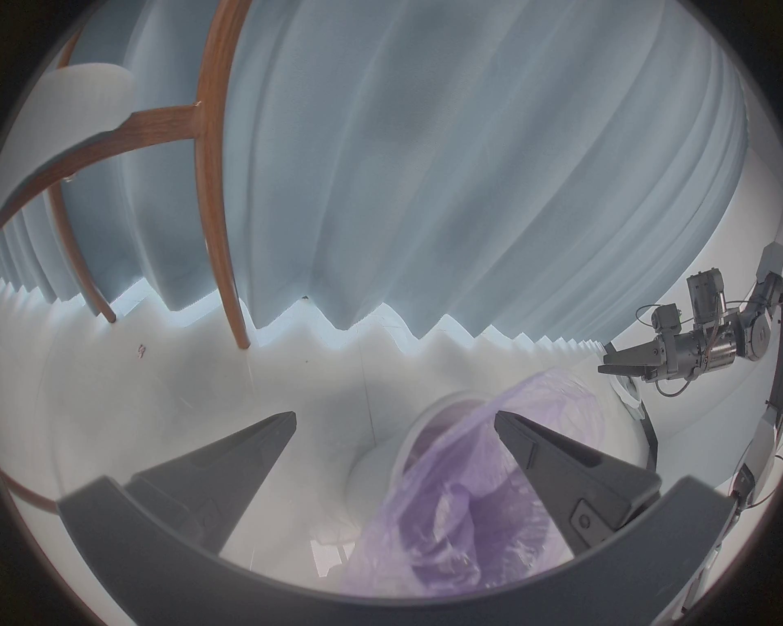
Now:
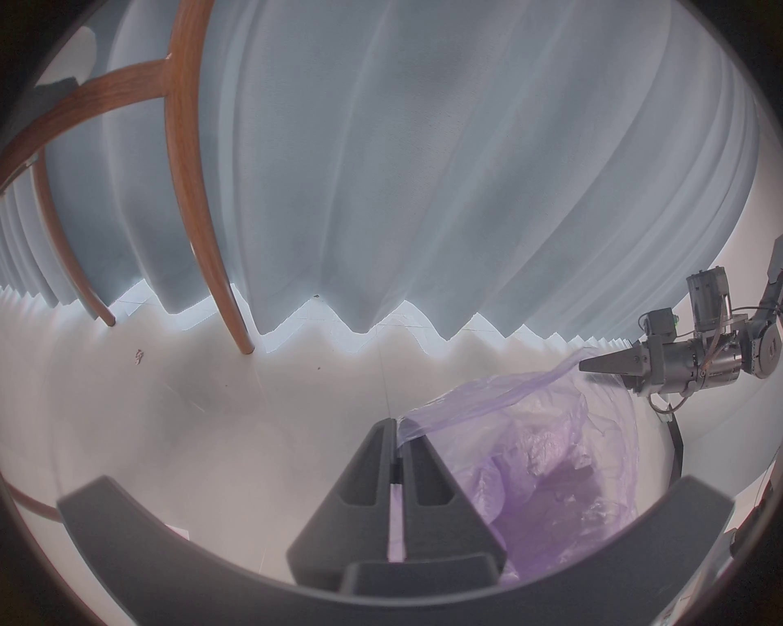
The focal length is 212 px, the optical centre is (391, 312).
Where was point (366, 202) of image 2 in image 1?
[351, 222]
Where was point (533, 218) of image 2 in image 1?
[491, 236]
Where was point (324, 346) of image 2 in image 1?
[311, 342]
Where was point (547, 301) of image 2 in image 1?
[511, 305]
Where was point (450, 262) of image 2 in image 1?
[422, 271]
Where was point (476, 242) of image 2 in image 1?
[444, 254]
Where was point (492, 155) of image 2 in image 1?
[459, 181]
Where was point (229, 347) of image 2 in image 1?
[226, 342]
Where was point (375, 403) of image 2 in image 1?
[356, 392]
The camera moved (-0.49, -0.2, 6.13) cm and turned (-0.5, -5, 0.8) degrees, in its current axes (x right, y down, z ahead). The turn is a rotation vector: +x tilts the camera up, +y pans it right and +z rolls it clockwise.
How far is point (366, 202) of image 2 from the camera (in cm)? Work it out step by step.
In image 1: (351, 222)
Lens distortion: too large to triangulate
Estimated depth: about 24.7 cm
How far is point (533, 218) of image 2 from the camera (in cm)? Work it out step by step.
In image 1: (491, 236)
Lens distortion: too large to triangulate
Estimated depth: about 25.6 cm
